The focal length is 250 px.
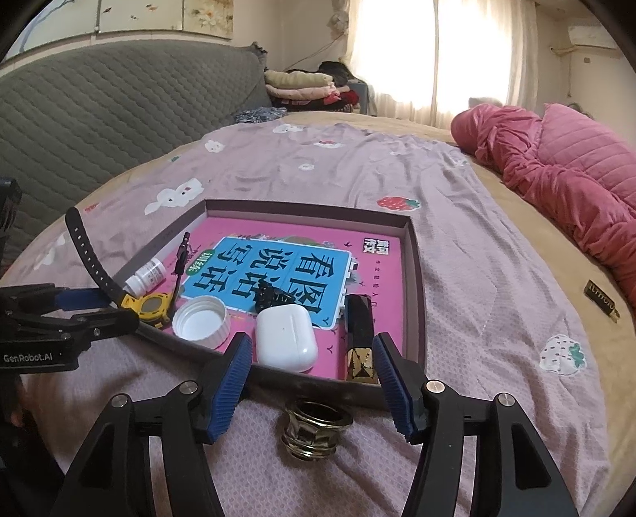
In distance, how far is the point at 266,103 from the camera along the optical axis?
1.593 metres

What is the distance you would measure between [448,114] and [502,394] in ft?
9.650

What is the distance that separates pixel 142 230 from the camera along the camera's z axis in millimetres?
342

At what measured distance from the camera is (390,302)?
225 mm

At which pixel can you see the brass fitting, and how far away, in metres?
(312, 431), 0.116 metres

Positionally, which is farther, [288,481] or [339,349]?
[339,349]

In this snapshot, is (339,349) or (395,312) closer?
(339,349)

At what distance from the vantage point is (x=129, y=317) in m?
0.138

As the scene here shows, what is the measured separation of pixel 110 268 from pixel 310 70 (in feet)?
9.142

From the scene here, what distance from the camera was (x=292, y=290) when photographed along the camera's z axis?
0.786 ft

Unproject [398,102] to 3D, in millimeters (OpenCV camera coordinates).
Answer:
(864, -1697, 2260)

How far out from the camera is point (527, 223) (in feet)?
1.345

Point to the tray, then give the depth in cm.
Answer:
(416, 277), 22.0 cm

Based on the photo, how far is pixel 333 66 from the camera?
2094 millimetres

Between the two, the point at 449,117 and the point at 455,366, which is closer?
the point at 455,366

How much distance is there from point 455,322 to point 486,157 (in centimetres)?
77.6

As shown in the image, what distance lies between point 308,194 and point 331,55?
2637mm

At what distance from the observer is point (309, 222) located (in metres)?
0.336

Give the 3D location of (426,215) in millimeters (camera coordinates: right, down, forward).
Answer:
(169, -68, 365)
